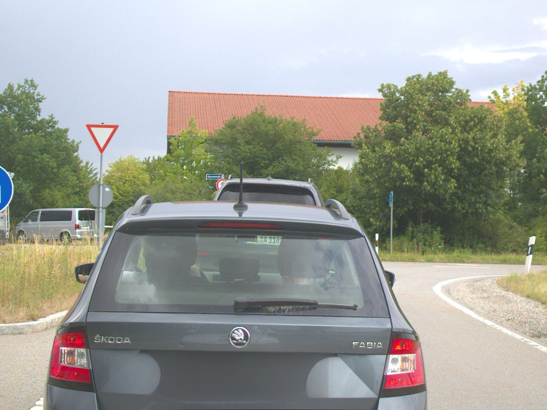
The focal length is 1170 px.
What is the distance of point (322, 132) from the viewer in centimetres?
5978

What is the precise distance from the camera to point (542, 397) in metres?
9.37

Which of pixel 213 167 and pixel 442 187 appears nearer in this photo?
pixel 442 187

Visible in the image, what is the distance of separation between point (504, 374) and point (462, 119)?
1625 inches

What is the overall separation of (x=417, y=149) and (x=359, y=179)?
8495 millimetres

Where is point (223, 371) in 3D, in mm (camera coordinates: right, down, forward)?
(-194, 638, 4519)

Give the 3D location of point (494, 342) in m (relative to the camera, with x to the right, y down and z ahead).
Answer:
(2.56, 1.58, 13.58)

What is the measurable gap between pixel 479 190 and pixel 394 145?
444 centimetres

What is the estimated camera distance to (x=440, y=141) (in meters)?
50.7

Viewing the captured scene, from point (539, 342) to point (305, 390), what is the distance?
981 cm

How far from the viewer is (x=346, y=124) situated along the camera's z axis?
236 feet

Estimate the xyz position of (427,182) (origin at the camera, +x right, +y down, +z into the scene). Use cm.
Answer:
(663, -94, 5064)

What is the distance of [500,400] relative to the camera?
9.24m

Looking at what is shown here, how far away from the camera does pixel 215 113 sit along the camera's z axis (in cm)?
7345

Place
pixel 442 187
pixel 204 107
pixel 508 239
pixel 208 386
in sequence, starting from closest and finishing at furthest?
pixel 208 386
pixel 442 187
pixel 508 239
pixel 204 107

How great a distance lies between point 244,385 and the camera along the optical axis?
14.2 feet

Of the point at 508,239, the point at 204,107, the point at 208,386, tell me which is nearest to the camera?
the point at 208,386

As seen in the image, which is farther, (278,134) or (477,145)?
(278,134)

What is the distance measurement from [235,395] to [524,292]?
18.1m

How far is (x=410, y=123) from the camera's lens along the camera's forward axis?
51454mm

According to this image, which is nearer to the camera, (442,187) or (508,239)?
(442,187)

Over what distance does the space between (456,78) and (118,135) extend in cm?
2740

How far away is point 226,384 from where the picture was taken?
4.35 meters
